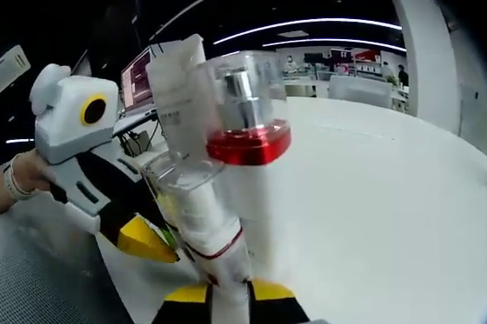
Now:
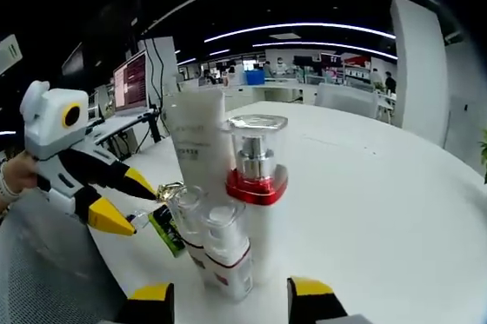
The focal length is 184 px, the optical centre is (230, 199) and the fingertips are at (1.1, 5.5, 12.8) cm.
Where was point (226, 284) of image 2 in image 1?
[216, 283]
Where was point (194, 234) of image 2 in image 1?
[169, 212]
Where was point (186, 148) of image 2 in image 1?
[168, 112]
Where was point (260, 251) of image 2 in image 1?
[262, 241]
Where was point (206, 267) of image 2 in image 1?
[195, 260]
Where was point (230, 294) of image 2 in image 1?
[224, 297]
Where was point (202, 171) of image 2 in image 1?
[185, 136]
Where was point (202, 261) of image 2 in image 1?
[190, 253]
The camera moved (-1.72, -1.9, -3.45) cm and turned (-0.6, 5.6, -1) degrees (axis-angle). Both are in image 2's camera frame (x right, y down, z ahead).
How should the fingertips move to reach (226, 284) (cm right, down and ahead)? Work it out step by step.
Match in image 1: (216, 283)
Lens distortion: small
Corrected for the turn = (216, 283) rotated by (0.6, -5.6, 1) degrees = (196, 281)
Parallax in x = 196 - 226 = -30 px
Pixels from centre = 196 - 230 = -34 px
Depth = (focal length * move right - pixels from centre * move ahead) / parallax = (184 * (-1.72) - (-34) * (-3.45)) / (-30) = (-316.48 - 117.3) / (-30) = -433.78 / (-30) = 14.5 cm
Right of the camera ≈ -0.3 cm
Down from the camera ≈ 7.2 cm
From the fingertips = (right, down, depth) - fingertips = (-0.3, 7.2, 14.5) - (1.1, 5.5, 12.8) = (-1.4, 1.7, 1.7) cm
Is that point where the fingertips would close? no
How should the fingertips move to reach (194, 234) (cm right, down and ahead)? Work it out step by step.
Match in image 1: (169, 212)
Lens distortion: small
Corrected for the turn = (169, 212) rotated by (0.6, -5.6, 1) degrees = (148, 209)
Parallax in x = 148 - 194 = -46 px
Pixels from centre = 148 - 230 = -82 px
Depth = (focal length * move right - pixels from centre * move ahead) / parallax = (184 * (-1.72) - (-82) * (-3.45)) / (-46) = (-316.48 - 282.9) / (-46) = -599.38 / (-46) = 13.0 cm
Right of the camera = (x - centre x) * depth / focal length = (194 - 230) * 13.0 / 184 = -2.5 cm
Down from the camera = (y - centre y) * depth / focal length = (234 - 199) * 13.0 / 184 = 2.5 cm
From the fingertips = (right, down, depth) - fingertips = (-2.5, 2.5, 13.0) - (1.1, 5.5, 12.8) = (-3.6, -3.0, 0.2) cm
Is that point where the fingertips would close? no
